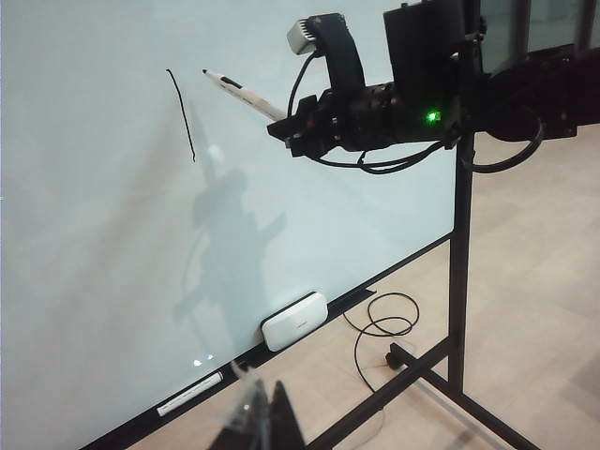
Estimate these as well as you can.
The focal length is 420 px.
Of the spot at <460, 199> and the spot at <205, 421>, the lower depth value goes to the spot at <460, 199>.
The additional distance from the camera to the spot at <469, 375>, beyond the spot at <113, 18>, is 97.7 centimetres.
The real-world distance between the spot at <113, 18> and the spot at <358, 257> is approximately 56.0 centimetres.
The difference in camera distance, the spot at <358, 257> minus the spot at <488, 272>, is -106.1 centimetres.
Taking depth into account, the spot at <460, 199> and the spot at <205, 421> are 112.3 centimetres apart.
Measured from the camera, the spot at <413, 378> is 108.3 centimetres away.
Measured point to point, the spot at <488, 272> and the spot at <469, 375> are 59.6 centimetres apart.
